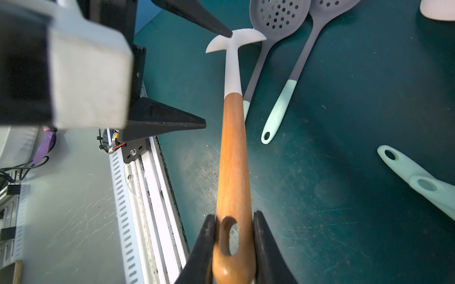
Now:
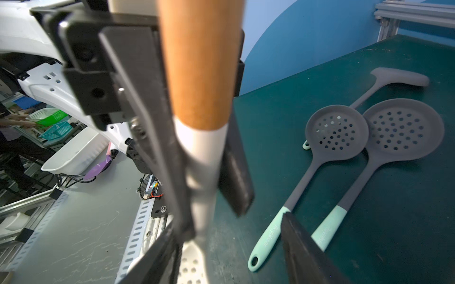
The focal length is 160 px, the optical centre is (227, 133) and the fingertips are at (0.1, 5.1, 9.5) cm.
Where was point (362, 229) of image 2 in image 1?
[309, 90]
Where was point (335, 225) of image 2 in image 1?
[288, 96]
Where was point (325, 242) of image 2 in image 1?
[281, 113]
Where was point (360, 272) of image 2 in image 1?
[309, 123]
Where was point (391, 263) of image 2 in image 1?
[332, 108]
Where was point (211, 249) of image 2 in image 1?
[190, 162]
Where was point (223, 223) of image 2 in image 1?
[194, 138]
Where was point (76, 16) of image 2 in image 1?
out of view
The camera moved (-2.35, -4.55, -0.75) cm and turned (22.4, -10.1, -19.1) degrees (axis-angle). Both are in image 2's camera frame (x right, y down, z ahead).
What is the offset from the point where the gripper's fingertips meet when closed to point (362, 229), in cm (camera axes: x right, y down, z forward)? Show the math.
Same point in image 1: (309, 90)
Lens distortion: small, but non-square pixels can throw off triangulation
Depth by eye ≈ 23.1 cm
Right of the camera ≈ 19.5 cm
Down from the camera ≈ 13.1 cm
Offset = (right, down, depth) - fingertips = (19.5, 13.1, 23.1) - (0.1, 5.1, 9.5) = (19.4, 8.0, 13.6) cm
Between the fingers? no
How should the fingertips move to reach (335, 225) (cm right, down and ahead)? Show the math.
Same point in image 1: (288, 96)
Lens distortion: small, but non-square pixels can throw off triangulation
Depth by eye ≈ 23.6 cm
Right of the camera ≈ 15.9 cm
Down from the camera ≈ 12.8 cm
Offset = (right, down, depth) - fingertips = (15.9, 12.8, 23.6) - (0.1, 5.1, 9.5) = (15.8, 7.7, 14.1) cm
Between the fingers? no
